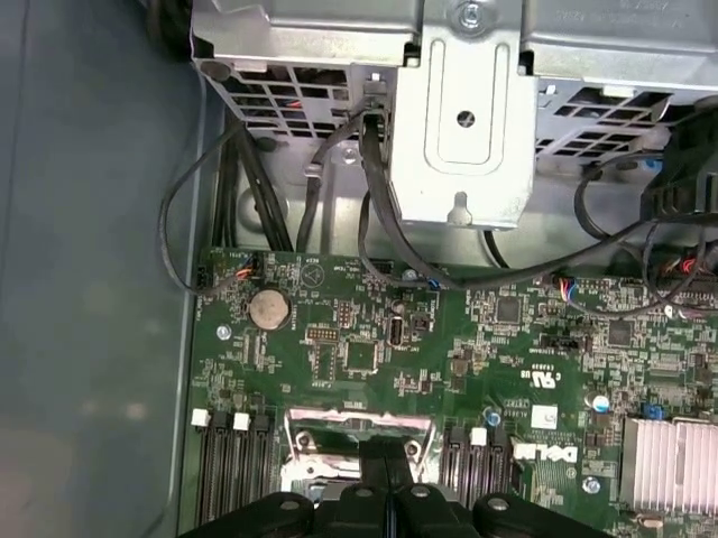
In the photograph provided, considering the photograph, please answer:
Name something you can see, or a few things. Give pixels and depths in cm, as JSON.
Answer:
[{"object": "motherboard", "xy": [359, 359], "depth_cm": 23.0}]

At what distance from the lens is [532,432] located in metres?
0.227

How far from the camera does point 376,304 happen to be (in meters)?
0.231

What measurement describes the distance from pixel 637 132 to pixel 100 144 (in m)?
0.215

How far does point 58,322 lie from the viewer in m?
0.132

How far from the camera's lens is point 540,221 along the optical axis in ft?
0.797

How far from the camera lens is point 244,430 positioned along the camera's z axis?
8.86 inches

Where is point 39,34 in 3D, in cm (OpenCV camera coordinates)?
(-8.1, -6.1, 11.3)

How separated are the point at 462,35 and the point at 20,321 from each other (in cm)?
16.0

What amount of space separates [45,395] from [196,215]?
0.395 ft

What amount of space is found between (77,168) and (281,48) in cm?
7.7

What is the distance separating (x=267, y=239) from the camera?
24.3 centimetres

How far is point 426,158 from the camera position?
0.150m

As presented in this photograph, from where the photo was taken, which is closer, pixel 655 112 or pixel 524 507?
pixel 524 507

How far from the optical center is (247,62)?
157 mm

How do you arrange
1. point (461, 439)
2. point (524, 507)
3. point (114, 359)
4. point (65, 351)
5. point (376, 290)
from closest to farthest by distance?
point (524, 507)
point (65, 351)
point (114, 359)
point (461, 439)
point (376, 290)

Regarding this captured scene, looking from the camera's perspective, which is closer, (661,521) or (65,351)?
(65,351)

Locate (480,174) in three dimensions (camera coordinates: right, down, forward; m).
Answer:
(0.042, -0.033, 0.150)
